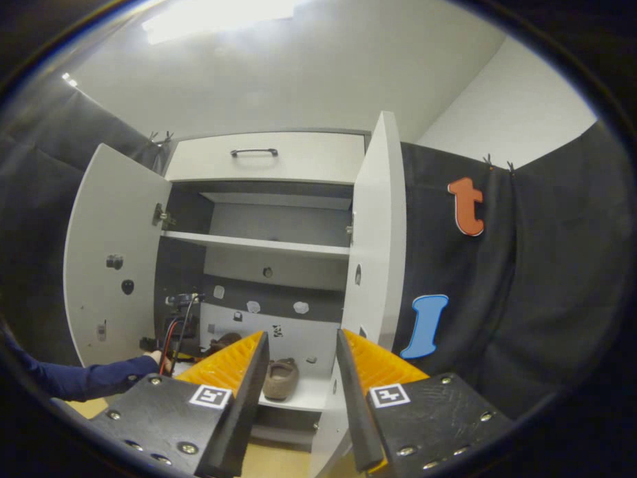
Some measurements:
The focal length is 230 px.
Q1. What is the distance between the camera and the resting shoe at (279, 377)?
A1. Roughly 52.6 cm

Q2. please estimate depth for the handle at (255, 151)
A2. Roughly 46.3 cm

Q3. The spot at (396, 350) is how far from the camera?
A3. Roughly 65.3 cm

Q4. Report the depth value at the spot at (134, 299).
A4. Roughly 36.2 cm

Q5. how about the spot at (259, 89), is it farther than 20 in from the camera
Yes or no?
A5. Yes

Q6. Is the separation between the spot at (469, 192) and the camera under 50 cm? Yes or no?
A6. No

